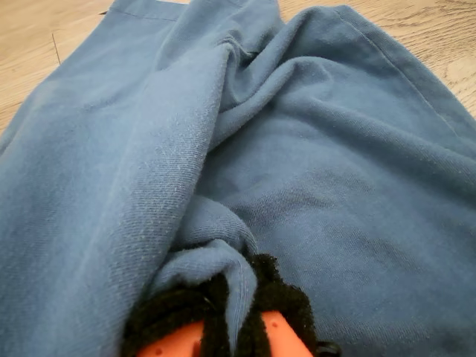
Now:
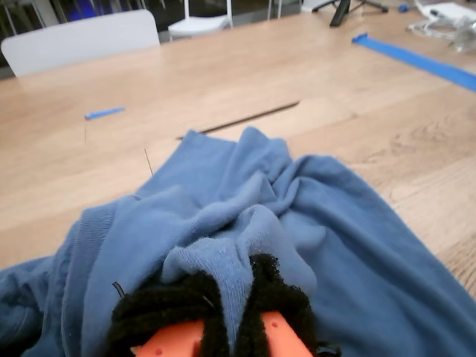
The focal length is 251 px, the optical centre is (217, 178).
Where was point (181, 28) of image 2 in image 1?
out of view
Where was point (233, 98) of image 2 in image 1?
out of view
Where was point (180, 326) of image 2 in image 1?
on the gripper
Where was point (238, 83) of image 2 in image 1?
out of view
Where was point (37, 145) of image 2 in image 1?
out of view
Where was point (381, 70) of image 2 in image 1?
out of view
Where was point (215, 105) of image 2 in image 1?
out of view
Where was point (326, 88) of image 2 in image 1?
out of view
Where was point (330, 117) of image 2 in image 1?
out of view
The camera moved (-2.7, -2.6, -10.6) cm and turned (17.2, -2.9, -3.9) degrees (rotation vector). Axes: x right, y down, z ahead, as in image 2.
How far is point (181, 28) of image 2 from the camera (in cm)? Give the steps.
Same point in image 1: out of view, so can't triangulate
Depth by eye: about 218.1 cm
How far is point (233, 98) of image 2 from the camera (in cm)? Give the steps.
Same point in image 1: out of view, so can't triangulate
Depth by eye: about 47.3 cm
